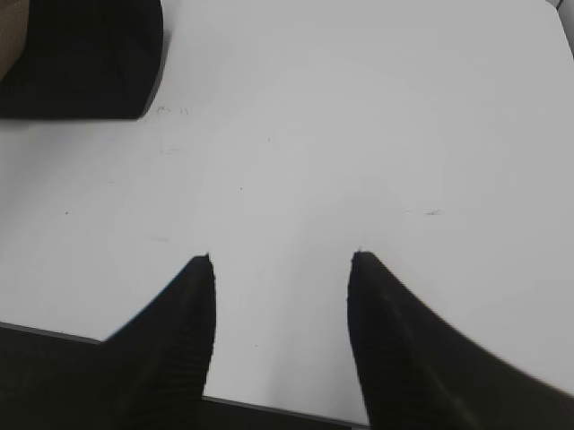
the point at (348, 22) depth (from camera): 0.550 m
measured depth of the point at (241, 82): 0.487 m
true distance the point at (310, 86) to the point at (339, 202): 0.156 m
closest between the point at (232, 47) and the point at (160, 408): the point at (160, 408)
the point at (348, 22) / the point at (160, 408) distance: 0.551 m
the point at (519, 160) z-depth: 0.430 m
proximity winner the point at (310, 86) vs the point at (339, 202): the point at (339, 202)
